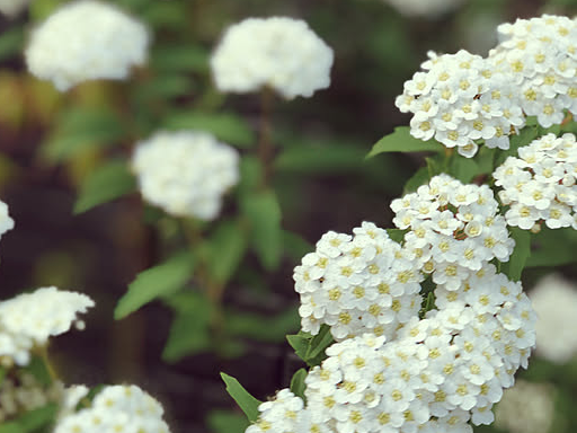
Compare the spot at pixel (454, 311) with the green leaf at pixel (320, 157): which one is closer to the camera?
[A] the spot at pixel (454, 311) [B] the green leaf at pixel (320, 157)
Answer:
A
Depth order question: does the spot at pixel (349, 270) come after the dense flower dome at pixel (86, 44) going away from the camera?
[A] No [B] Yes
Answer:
A
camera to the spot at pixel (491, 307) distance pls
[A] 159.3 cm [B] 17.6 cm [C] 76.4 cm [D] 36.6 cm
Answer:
D
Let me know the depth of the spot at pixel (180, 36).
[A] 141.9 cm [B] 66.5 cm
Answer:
B
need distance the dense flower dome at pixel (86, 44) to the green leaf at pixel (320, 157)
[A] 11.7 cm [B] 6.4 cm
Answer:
A
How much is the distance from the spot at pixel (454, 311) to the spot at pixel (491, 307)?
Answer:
1.1 cm
